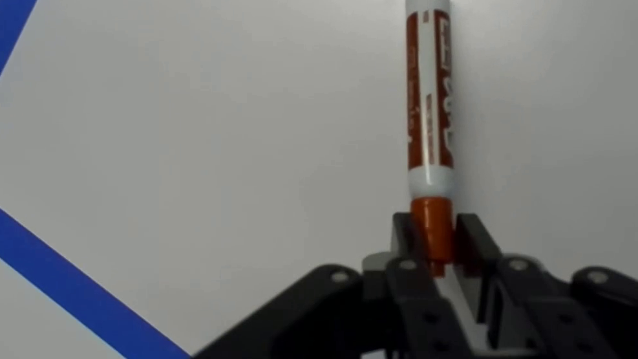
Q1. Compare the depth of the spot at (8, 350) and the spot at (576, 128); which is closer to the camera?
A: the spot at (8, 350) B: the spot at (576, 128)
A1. B

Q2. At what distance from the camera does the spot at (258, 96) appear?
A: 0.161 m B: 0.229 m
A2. B

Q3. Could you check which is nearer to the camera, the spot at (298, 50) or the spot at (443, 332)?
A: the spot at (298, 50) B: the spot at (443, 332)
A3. B

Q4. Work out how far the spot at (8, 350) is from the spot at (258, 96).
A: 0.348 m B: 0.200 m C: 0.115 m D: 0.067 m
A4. B

